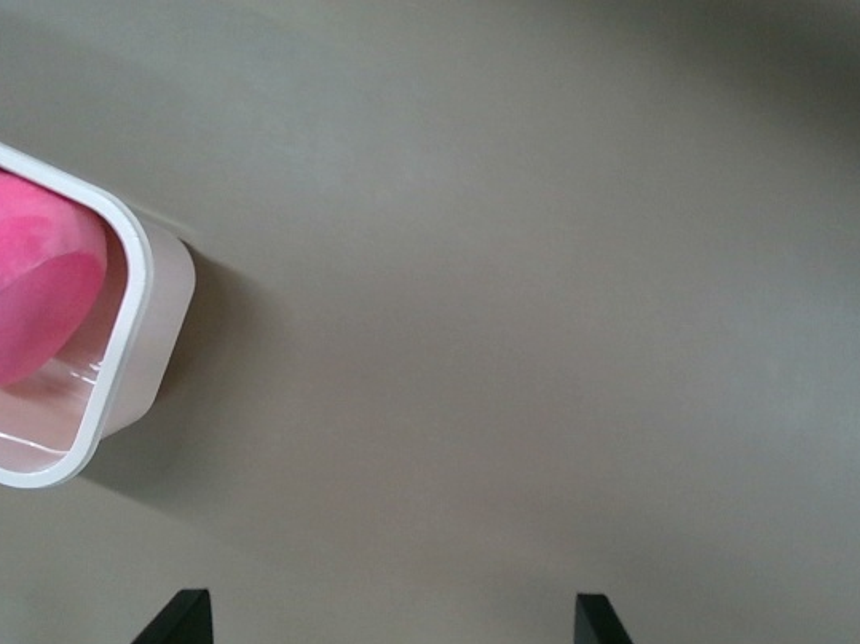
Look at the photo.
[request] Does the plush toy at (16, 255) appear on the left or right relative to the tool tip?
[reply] Left
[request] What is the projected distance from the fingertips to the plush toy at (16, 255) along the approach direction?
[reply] About 306mm
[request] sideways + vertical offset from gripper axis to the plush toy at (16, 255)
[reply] 299mm to the left, 121mm up
